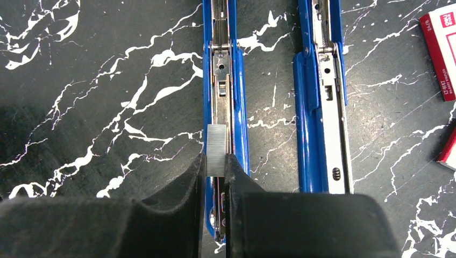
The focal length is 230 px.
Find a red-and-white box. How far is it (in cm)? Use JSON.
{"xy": [437, 21], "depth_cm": 17.1}
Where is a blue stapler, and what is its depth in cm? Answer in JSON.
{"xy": [320, 88], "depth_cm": 15.8}
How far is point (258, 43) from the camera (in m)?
0.189
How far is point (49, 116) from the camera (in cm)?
19.9
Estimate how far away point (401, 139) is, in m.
0.181
